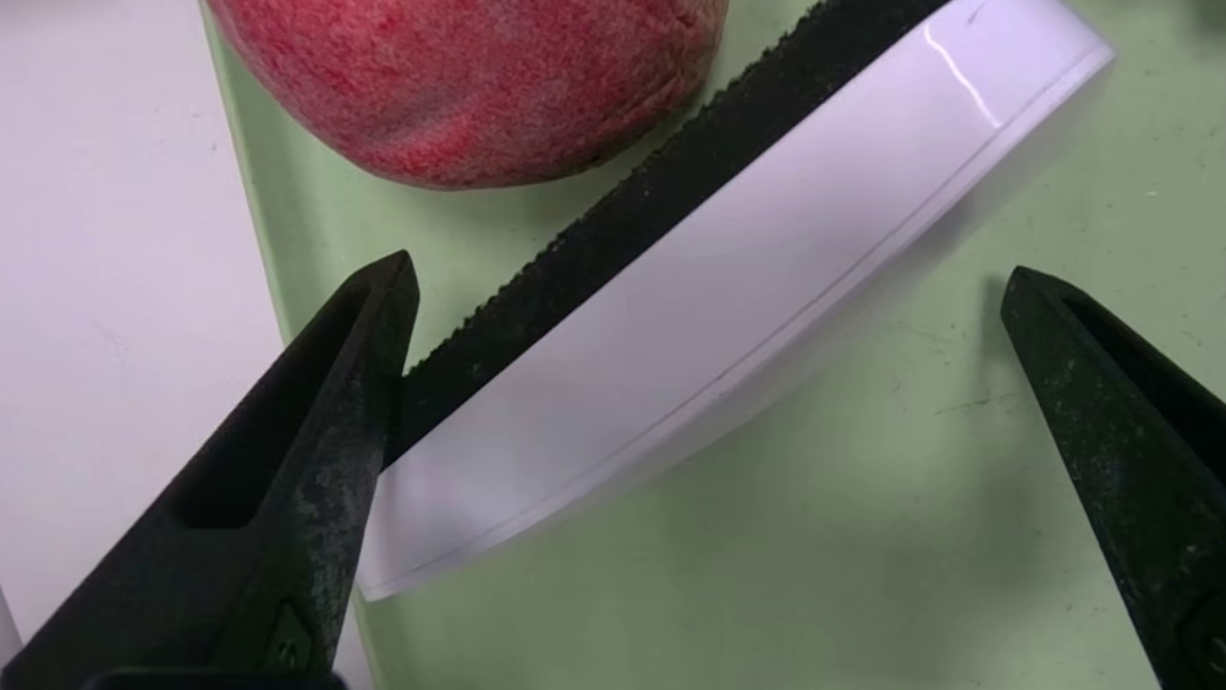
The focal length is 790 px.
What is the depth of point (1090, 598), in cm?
14.6
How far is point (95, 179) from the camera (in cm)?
19.9
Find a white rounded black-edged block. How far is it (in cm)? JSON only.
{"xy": [732, 286], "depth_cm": 8.8}
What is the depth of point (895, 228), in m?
0.08
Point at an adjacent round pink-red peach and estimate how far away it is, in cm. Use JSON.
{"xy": [457, 9], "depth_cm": 8.2}
